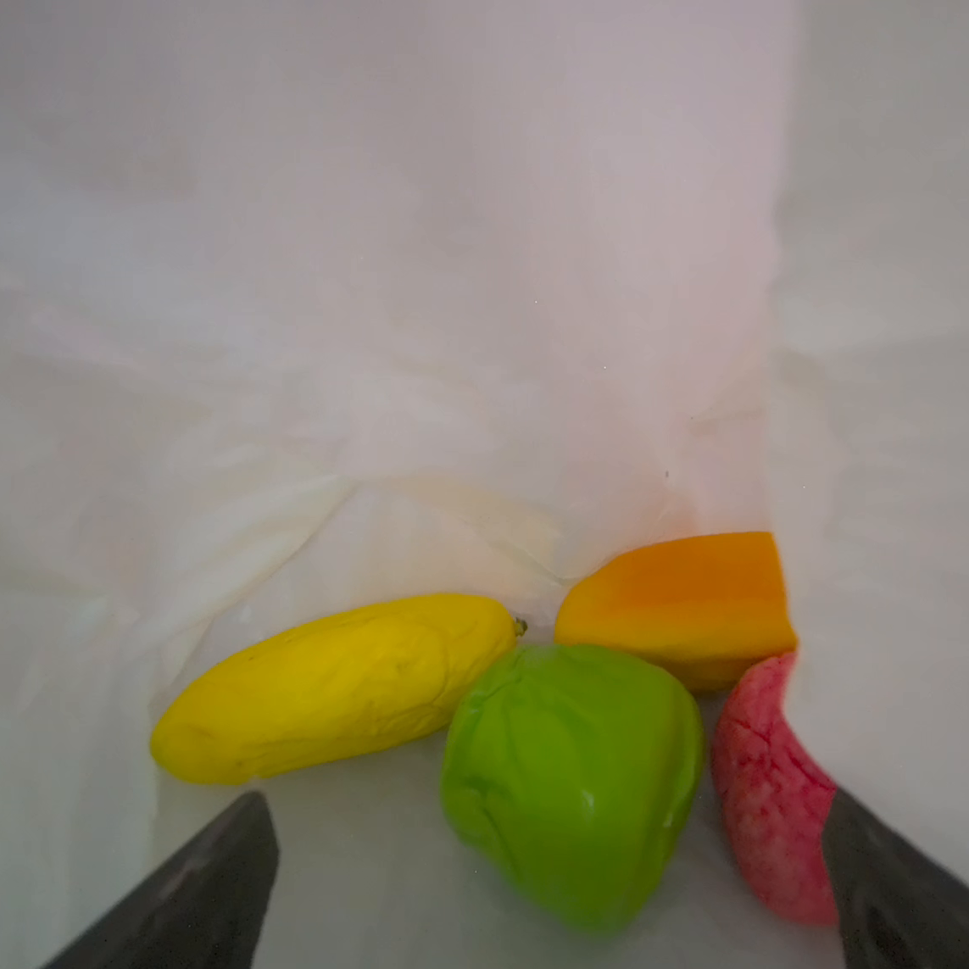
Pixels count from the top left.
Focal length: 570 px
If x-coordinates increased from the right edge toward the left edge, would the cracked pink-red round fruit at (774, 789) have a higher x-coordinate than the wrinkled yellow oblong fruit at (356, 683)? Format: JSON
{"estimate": "no"}
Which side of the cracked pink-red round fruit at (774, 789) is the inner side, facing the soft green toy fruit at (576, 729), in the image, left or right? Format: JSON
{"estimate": "left"}
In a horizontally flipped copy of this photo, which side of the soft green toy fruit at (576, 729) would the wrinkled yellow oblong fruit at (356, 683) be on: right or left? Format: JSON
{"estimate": "right"}
